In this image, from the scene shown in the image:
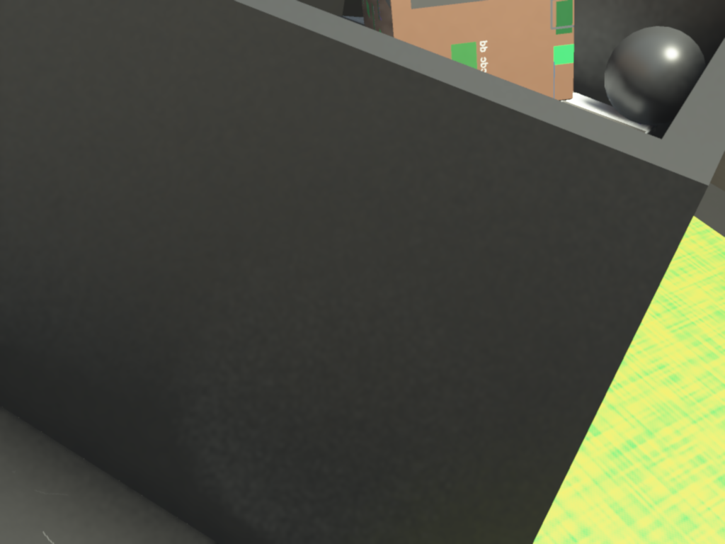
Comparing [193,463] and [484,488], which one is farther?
[193,463]

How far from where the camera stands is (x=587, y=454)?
408 mm

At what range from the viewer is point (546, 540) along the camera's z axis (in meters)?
0.365

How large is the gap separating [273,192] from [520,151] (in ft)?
0.241

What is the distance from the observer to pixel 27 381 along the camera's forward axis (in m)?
0.351

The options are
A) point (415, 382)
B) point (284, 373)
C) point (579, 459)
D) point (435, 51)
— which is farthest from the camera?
point (579, 459)

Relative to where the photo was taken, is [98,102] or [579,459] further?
[579,459]

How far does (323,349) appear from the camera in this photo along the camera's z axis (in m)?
0.252

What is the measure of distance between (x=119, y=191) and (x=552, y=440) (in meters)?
0.149

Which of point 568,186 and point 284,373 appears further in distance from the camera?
point 284,373

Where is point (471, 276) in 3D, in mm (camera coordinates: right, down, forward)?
(27, 1, 212)

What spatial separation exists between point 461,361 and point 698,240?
1.339ft

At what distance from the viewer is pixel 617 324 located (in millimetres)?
198

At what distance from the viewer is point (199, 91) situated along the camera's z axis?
0.744 ft

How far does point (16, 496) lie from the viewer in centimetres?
34.2

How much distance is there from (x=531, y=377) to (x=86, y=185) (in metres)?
0.152

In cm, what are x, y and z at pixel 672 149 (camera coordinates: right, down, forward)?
(6.7, -2.6, 18.2)

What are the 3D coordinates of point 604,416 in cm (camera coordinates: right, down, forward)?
(12.3, 7.3, 43.0)

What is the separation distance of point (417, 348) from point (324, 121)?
2.64 inches

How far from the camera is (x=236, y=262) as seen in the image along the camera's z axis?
0.252 meters

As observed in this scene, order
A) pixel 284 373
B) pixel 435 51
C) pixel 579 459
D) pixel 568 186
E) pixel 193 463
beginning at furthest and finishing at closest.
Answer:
pixel 579 459 → pixel 435 51 → pixel 193 463 → pixel 284 373 → pixel 568 186

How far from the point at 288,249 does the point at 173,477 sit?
137 millimetres

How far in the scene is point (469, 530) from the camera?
0.851 feet
